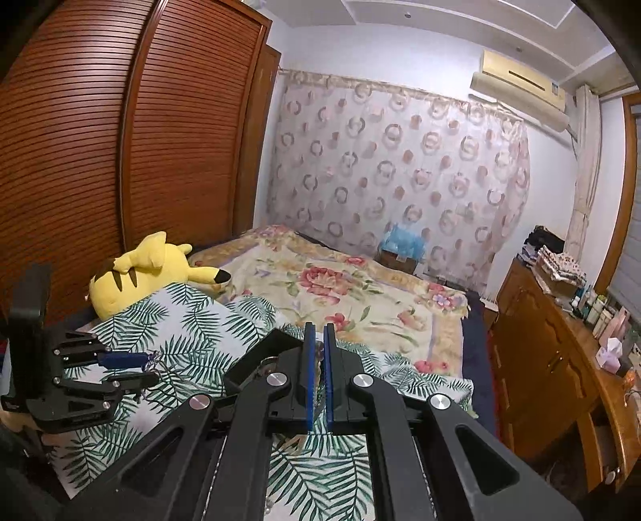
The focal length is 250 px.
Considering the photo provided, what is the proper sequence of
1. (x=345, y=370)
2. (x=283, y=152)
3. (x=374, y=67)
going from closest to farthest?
(x=345, y=370), (x=374, y=67), (x=283, y=152)

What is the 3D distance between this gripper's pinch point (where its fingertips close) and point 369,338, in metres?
0.826

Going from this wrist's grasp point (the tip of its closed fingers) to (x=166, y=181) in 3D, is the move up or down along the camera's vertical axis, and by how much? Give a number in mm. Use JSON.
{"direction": "up", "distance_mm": 434}

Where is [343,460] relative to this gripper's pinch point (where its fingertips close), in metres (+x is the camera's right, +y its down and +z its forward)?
(0.031, 0.213, 0.123)

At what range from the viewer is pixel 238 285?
1026 mm

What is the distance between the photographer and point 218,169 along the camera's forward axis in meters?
1.179

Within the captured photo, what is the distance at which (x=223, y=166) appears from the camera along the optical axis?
3.973 feet

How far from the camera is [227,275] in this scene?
2.918 ft

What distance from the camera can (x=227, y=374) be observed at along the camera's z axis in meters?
0.291

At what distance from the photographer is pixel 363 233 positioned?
213.1 centimetres

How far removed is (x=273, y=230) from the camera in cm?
155.0

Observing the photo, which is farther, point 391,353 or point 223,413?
point 391,353

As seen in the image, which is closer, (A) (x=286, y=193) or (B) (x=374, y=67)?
(B) (x=374, y=67)

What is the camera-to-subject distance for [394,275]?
1382mm

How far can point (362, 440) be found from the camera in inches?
11.12

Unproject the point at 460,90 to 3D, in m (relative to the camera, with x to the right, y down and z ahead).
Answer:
(1.131, -1.443, 1.339)

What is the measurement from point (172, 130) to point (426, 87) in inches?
73.11

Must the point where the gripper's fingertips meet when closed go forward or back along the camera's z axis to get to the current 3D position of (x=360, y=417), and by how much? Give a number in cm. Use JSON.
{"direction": "back", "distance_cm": 6.6}

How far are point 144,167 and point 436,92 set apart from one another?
6.741ft

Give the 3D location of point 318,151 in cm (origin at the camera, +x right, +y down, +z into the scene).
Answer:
(-0.6, -104.9, 201.0)

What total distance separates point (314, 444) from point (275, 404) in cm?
27.6

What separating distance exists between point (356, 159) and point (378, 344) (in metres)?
1.601

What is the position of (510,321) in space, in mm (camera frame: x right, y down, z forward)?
(1418, 377, 1406)

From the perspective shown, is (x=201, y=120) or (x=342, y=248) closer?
(x=201, y=120)

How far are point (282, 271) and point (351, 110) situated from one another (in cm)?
153.1

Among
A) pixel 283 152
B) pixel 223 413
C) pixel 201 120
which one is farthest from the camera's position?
pixel 283 152

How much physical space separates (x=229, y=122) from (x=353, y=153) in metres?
1.133
